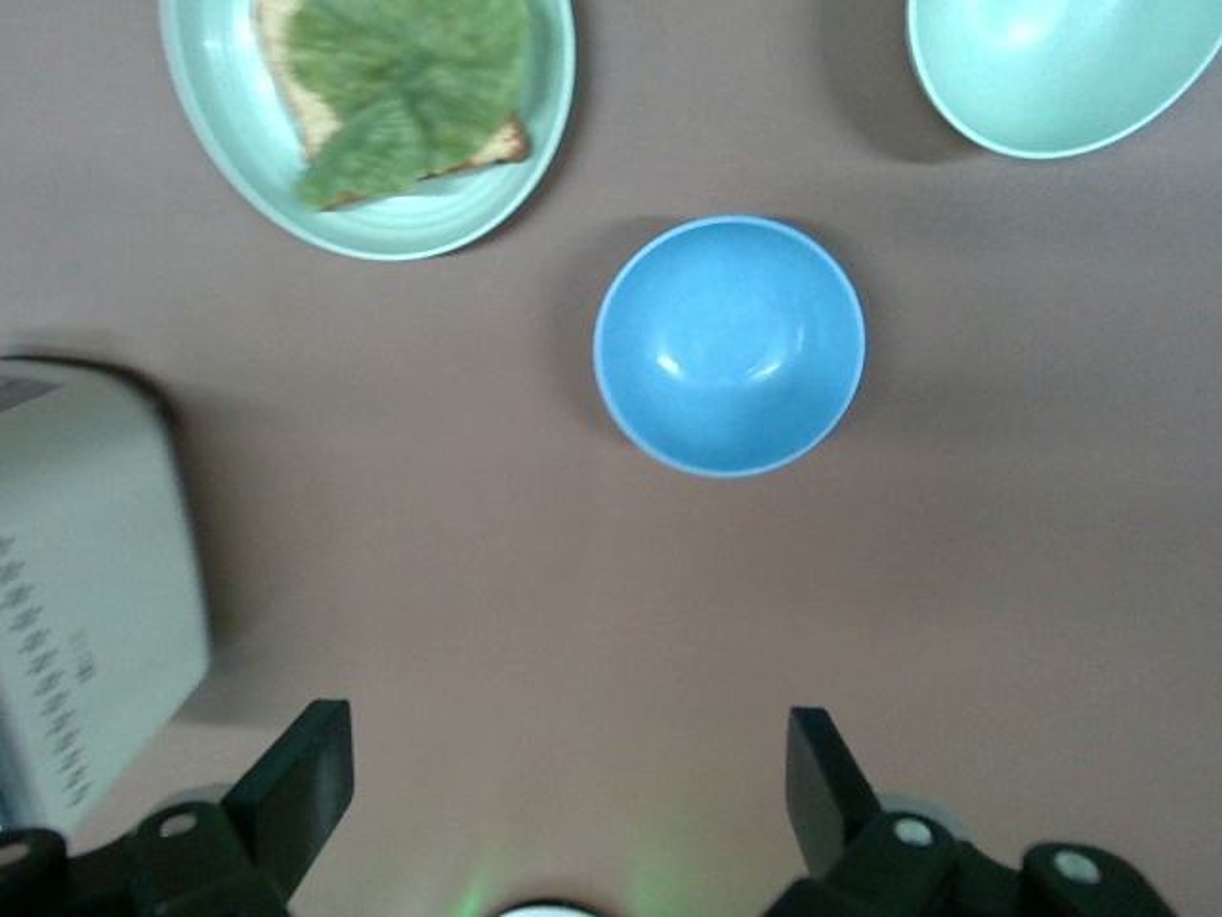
the bowl at (732, 329) breadth: 13.6 cm
the bowl at (732, 329) z distance from camera: 41.1 cm
